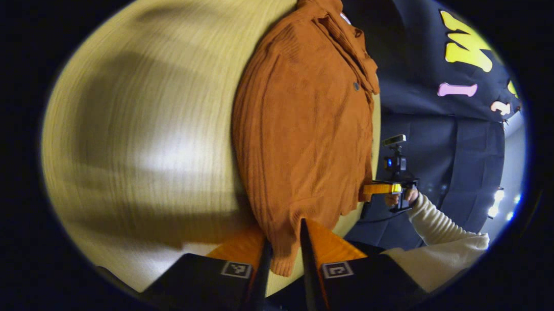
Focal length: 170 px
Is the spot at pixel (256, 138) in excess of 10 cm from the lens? yes
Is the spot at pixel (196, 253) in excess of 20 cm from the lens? no
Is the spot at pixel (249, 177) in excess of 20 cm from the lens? no
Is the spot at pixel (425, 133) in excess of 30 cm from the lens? yes
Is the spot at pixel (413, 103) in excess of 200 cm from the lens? no
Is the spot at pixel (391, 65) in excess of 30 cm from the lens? yes
